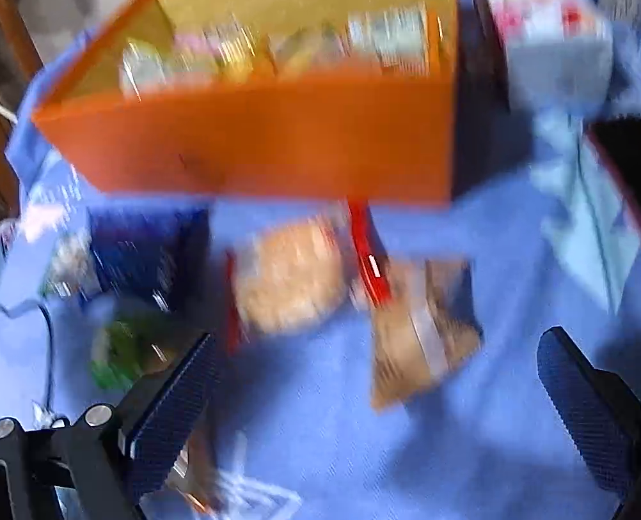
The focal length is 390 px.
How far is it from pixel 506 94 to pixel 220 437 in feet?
1.054

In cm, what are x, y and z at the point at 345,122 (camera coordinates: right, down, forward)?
(1.2, -7.2, 19.8)

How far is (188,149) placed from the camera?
252 mm

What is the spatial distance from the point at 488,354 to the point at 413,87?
14.9 cm

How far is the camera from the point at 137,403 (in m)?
0.077

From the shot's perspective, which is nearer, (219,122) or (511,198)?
(219,122)

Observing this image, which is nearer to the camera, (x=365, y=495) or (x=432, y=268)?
(x=365, y=495)

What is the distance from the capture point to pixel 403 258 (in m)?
0.244

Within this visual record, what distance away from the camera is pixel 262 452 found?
216mm

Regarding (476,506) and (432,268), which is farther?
(432,268)

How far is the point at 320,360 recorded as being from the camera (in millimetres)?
232

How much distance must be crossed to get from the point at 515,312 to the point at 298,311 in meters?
0.127

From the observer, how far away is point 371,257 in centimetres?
23.5

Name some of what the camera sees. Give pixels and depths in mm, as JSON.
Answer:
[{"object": "bread packet", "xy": [290, 278], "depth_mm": 243}, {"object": "white-red carton", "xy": [546, 23], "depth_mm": 206}, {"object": "brown packet", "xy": [424, 336], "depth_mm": 187}]

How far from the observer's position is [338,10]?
0.340 m

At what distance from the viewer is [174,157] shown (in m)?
0.263

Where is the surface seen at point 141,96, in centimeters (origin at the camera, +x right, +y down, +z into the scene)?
(-11.3, -9.5, 20.9)

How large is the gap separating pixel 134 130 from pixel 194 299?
0.125 metres
